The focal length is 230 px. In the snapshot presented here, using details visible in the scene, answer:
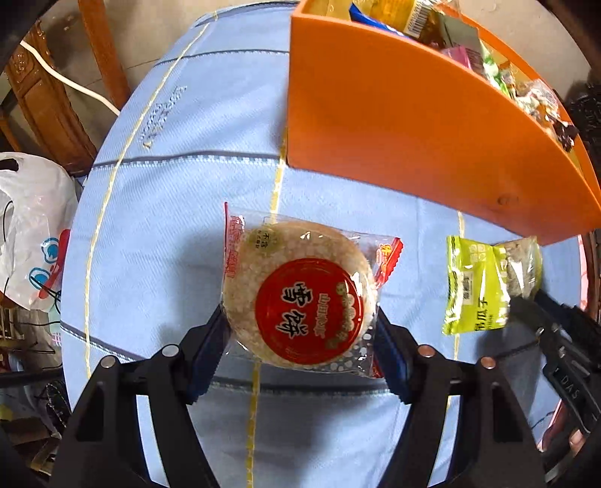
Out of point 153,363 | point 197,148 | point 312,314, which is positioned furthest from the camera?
point 197,148

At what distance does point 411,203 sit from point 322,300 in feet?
0.42

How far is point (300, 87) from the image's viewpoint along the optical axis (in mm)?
96

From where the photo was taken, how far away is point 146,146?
16.8 cm

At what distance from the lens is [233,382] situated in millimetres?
134

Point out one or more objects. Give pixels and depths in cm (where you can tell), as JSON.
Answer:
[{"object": "round rice cracker packet", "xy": [300, 293], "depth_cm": 9.3}, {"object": "blue tablecloth", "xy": [169, 187], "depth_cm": 15.9}, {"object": "orange snack bin", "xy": [413, 124], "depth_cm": 10.5}, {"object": "white plastic bag", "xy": [29, 225]}, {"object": "wooden chair", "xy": [49, 98]}, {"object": "seed packet", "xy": [484, 282], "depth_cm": 14.6}]

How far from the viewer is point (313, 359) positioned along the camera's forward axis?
3.57 inches

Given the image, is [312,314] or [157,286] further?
[157,286]

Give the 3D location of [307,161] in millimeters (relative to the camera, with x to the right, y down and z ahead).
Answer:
(7, -66, 157)

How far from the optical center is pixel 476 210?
0.17m

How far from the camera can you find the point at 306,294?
0.09 meters

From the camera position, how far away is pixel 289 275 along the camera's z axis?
94mm

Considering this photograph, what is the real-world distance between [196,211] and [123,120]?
0.18 metres

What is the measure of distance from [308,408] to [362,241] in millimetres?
115

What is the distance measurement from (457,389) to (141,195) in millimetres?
235

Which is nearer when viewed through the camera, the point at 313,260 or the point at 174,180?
the point at 313,260

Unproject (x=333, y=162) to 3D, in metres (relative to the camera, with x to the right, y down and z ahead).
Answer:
(0.026, -0.065, 0.154)

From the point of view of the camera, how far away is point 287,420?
0.422 ft
